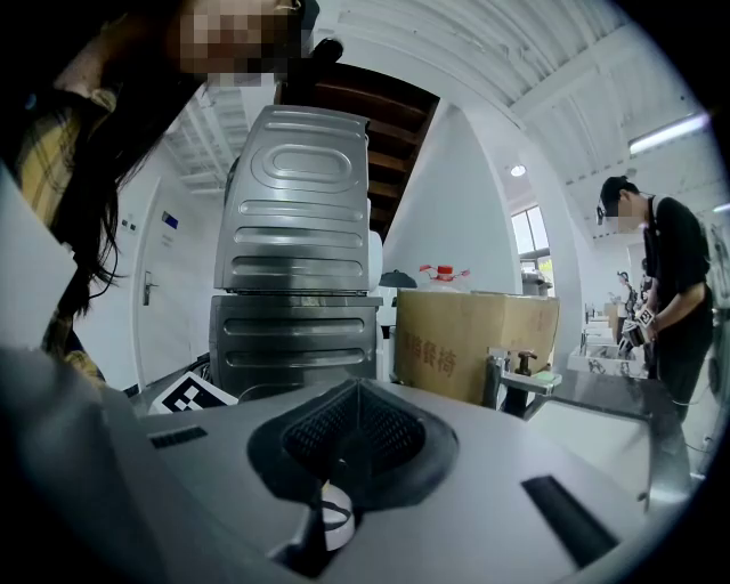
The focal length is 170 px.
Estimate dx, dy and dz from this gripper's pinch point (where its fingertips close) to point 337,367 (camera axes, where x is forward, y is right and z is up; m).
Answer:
(0.390, -0.071, -0.171)

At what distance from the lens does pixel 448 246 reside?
116.1cm

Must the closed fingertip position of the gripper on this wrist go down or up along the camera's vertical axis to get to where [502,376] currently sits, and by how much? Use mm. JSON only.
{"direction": "down", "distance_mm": 123}

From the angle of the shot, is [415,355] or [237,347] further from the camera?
[415,355]

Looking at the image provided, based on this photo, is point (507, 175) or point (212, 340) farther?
point (507, 175)

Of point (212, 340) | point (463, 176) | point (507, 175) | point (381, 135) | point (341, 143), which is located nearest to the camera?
point (212, 340)

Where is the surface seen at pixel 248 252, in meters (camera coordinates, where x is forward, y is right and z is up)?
(0.436, -0.329, 0.119)

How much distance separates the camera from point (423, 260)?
141.2 centimetres

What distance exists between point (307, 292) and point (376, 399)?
43.8cm

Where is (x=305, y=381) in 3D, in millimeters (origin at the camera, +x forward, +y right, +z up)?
(464, -170, -259)

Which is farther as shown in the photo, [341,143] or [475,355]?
[341,143]

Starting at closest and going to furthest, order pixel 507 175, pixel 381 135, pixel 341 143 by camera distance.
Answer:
1. pixel 341 143
2. pixel 381 135
3. pixel 507 175

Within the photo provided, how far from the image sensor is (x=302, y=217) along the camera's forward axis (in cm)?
48.7

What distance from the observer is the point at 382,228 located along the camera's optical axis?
77.36 inches

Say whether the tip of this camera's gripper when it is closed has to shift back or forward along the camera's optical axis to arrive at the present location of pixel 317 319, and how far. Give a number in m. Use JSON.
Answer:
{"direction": "forward", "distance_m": 0.379}

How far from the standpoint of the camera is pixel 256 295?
43.5 centimetres

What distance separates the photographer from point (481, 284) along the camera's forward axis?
91.8 centimetres

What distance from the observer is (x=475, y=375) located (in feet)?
1.328

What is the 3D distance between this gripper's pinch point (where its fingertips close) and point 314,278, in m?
0.420

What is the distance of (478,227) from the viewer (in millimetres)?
927

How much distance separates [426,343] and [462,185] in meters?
1.135

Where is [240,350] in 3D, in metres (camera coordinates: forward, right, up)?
(0.414, -0.346, -0.160)

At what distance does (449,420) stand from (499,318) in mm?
433

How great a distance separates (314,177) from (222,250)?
0.370 m

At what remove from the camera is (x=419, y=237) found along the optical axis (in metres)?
1.467

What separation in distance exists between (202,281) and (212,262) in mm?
330

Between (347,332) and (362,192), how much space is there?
479mm
